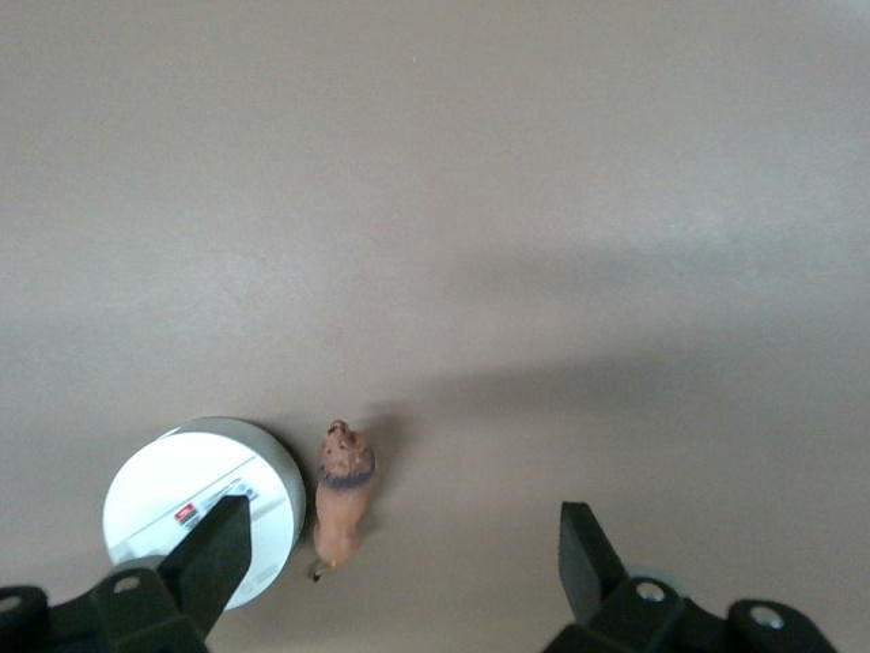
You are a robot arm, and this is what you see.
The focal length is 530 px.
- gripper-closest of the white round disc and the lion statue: the lion statue
